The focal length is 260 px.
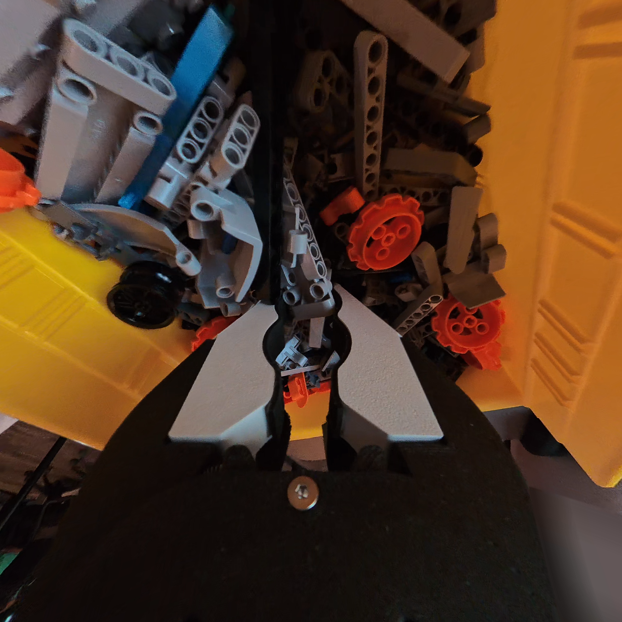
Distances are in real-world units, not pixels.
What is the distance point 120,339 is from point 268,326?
0.298 feet

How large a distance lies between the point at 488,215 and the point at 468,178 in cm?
2.0

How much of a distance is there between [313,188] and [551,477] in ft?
1.430

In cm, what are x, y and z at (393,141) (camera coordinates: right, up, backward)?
(3.5, 7.2, -11.0)

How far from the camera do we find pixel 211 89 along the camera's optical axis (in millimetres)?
83

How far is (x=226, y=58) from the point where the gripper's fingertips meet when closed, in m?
0.100

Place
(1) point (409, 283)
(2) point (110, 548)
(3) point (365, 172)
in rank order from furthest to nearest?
(1) point (409, 283) → (3) point (365, 172) → (2) point (110, 548)

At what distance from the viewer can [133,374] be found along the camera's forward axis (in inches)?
5.44

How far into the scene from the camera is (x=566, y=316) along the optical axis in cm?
10.4

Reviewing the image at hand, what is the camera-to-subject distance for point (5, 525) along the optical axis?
97.28 inches

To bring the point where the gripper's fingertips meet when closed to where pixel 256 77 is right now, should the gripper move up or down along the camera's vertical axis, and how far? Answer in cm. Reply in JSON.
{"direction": "up", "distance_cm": 6.0}

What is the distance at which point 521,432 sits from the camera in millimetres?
318

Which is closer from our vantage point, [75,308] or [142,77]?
[142,77]

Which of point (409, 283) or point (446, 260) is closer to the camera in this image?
point (446, 260)

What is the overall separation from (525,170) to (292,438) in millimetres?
234

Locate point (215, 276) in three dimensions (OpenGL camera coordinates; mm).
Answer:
(-44, 16, -122)

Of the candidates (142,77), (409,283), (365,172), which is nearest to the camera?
(142,77)

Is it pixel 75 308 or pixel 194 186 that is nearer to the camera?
pixel 194 186

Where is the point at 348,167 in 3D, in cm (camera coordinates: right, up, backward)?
(1.5, 5.9, -10.8)

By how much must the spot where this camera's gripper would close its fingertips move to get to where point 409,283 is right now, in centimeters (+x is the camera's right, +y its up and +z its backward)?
(5.6, 0.1, 0.6)

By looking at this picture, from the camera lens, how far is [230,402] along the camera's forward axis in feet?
0.237

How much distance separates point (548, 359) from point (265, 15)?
177 mm

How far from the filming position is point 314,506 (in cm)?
4.9

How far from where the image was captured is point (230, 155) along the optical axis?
0.084 metres

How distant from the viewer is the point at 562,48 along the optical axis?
0.219ft

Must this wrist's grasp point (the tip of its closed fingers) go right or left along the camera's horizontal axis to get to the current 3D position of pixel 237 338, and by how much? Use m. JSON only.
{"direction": "left", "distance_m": 0.026}

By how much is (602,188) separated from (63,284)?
0.200 meters
